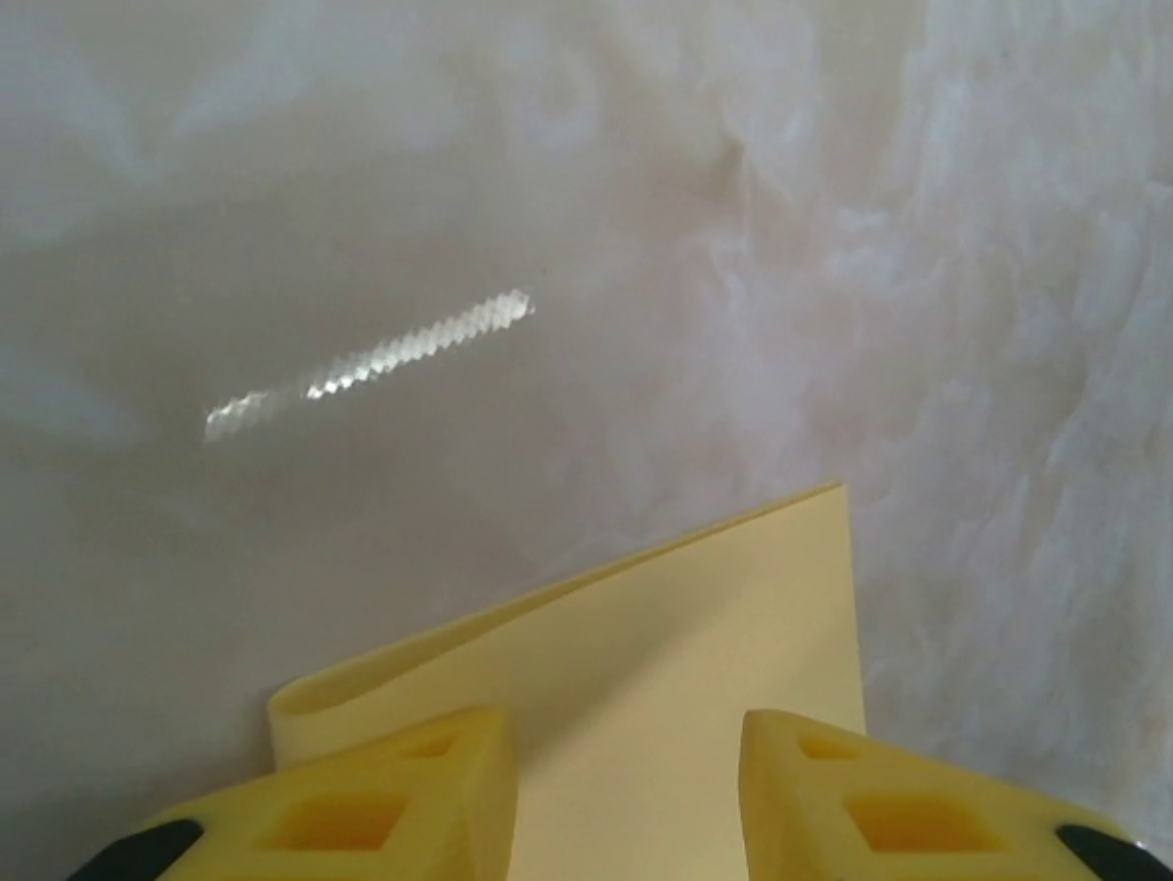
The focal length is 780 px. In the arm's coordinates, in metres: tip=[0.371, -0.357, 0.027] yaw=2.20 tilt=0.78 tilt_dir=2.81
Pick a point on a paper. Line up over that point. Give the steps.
Paper: pixel (628, 670)
Where the gripper would land: (580, 721)
Gap right in the image ≈ 0.007 m
Gap up in the image ≈ 0.005 m
Image right, in the arm's axes = (cos(yaw), sin(yaw)) = (cos(2.20), sin(2.20)) = (-0.589, 0.808)
Image up, in the arm's axes = (-sin(yaw), cos(yaw)) = (-0.808, -0.589)
Move = gap right × image right + gap up × image up = 0.007 × (-0.589, 0.808) + 0.005 × (-0.808, -0.589) = (-0.008, 0.003) m
New position = tip + move = (0.371, -0.357) + (-0.008, 0.003) = (0.363, -0.354) m
Distance to move = √((-0.008)² + 0.003²) = 0.009 m
Lined up before the move (within 0.02 m)? 0.009 < 0.02, so yes
